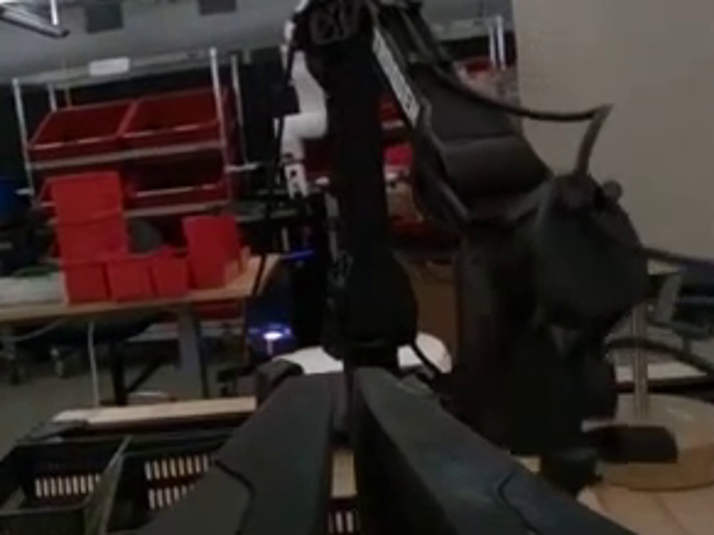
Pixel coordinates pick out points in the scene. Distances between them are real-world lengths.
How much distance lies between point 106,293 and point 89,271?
0.08m

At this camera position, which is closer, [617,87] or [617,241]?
[617,241]

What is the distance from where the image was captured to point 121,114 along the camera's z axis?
3.42 meters

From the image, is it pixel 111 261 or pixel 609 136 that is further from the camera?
pixel 111 261

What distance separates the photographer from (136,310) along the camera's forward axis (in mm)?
2166

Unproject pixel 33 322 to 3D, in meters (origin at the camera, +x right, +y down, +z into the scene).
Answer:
(-0.918, 0.157, 2.168)

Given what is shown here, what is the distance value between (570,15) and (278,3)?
4.52 m

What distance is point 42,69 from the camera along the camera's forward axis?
15.653 ft

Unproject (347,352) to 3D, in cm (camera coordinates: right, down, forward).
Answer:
(-1.1, 8.0, 75.5)

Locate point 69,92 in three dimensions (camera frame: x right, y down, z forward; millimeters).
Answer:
(-1752, -1068, 4695)

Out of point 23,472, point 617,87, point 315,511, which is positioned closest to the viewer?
point 315,511

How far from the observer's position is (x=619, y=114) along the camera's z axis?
60.2cm

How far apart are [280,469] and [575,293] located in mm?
376

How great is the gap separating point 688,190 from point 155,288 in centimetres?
181.6

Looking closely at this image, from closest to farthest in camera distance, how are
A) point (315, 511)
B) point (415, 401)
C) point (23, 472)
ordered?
point (315, 511) < point (415, 401) < point (23, 472)

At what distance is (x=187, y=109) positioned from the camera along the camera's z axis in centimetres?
347.5

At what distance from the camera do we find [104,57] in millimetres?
4788

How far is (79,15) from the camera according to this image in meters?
4.77

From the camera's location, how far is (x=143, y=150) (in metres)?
3.31

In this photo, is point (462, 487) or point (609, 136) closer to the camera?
point (462, 487)

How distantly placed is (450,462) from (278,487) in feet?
0.06

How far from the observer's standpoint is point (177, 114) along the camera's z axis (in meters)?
3.47

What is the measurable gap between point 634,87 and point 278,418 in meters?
0.57
